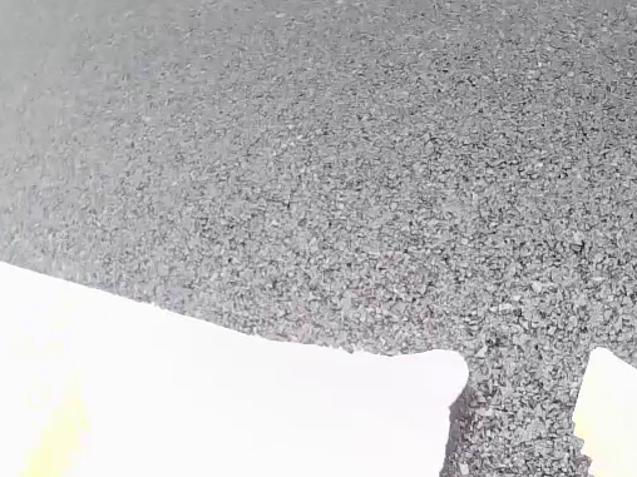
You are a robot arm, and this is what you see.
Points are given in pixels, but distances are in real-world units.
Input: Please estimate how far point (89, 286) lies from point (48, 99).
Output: 0.137 m.
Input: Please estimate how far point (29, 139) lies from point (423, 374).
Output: 0.225 m.
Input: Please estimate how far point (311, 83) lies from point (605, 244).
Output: 0.120 m.
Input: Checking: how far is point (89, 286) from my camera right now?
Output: 0.218 m.
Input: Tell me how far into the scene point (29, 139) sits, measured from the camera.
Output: 0.295 m.
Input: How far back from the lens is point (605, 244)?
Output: 0.157 m.
